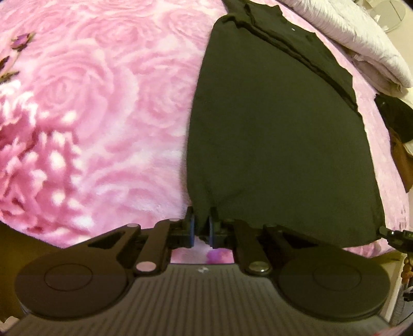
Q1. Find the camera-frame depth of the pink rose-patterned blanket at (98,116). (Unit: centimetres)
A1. 15.2

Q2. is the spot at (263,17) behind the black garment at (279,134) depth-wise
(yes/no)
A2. Yes.

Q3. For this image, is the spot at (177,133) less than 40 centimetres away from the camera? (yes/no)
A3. Yes.

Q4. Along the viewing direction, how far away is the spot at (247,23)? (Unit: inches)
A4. 10.9

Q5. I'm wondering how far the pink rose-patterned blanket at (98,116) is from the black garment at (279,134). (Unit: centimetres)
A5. 20.5

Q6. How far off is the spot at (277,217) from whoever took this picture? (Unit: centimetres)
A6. 18.6

